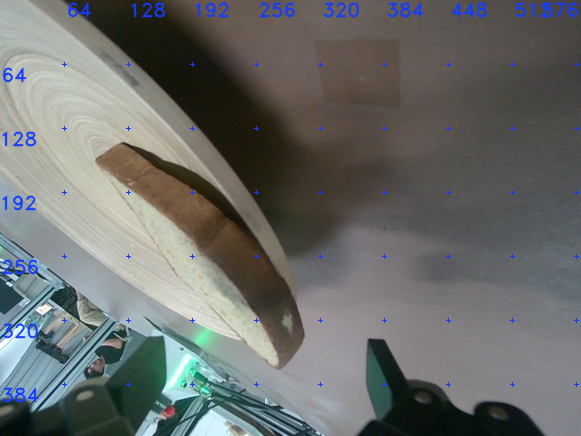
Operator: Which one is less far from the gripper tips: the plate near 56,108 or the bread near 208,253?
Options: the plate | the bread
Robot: the bread
